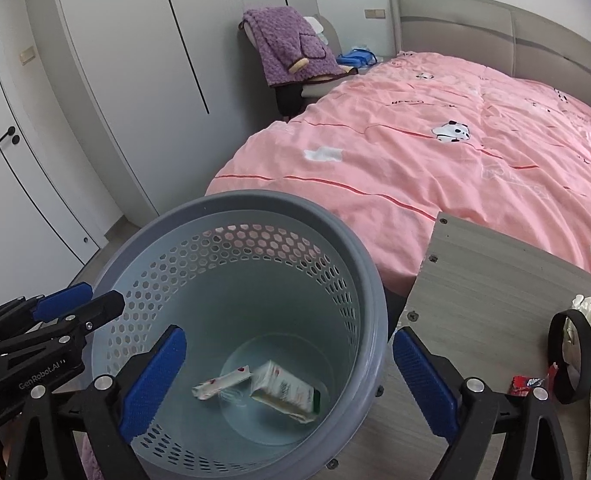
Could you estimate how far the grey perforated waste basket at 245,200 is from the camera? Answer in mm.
approx. 255 mm
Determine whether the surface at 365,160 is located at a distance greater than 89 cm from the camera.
no
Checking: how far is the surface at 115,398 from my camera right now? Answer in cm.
approx. 6 cm
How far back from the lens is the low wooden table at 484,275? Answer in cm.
approx. 18 cm
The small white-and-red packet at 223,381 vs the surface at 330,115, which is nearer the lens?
the small white-and-red packet at 223,381
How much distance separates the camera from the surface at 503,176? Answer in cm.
approx. 36 cm
